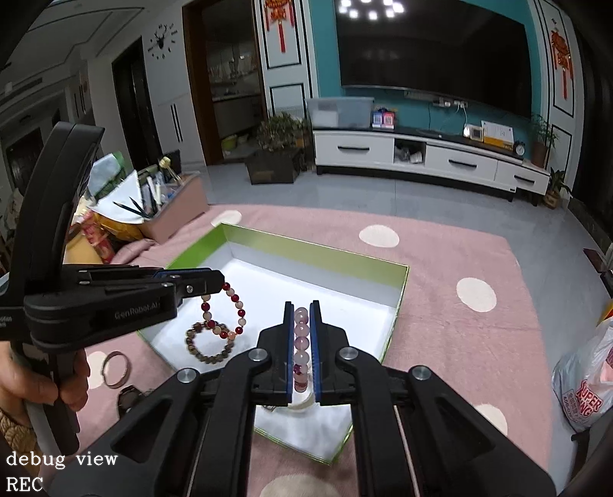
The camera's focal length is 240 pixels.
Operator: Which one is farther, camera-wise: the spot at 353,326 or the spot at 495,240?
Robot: spot at 495,240
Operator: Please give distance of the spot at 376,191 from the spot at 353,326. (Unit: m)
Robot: 1.453
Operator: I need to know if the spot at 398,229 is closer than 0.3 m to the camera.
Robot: No.
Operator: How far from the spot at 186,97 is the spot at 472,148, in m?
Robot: 2.843
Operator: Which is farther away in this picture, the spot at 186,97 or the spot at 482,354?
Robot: spot at 186,97
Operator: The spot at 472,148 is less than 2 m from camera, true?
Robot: Yes.
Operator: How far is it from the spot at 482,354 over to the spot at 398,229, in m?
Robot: 0.275
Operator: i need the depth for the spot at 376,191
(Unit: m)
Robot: 1.558
